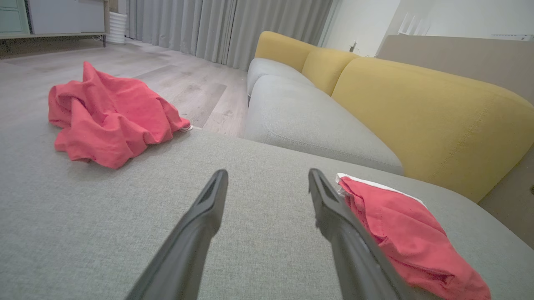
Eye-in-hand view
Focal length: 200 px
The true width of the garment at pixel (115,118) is 18.6 cm.
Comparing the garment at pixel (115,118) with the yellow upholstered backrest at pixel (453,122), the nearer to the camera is the garment.
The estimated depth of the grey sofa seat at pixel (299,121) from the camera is 72.0 cm.
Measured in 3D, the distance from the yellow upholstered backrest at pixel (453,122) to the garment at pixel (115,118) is 91.2 cm.
